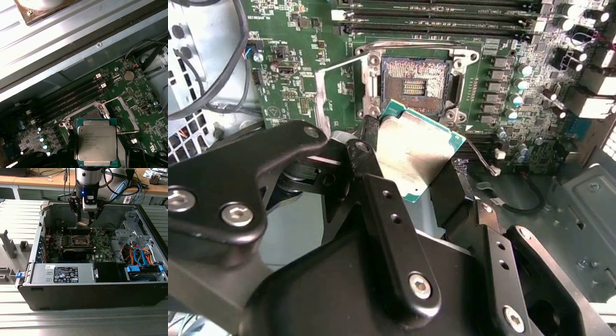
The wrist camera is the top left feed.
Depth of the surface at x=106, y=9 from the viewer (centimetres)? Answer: I'd say 30.2cm.
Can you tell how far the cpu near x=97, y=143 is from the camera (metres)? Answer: 0.148m, roughly.
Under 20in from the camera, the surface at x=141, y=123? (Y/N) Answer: Y
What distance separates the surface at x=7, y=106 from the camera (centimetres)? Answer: The depth is 22.0cm.
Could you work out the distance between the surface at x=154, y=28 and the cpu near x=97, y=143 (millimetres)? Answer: I get 173mm.
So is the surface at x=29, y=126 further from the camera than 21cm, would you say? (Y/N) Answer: Y
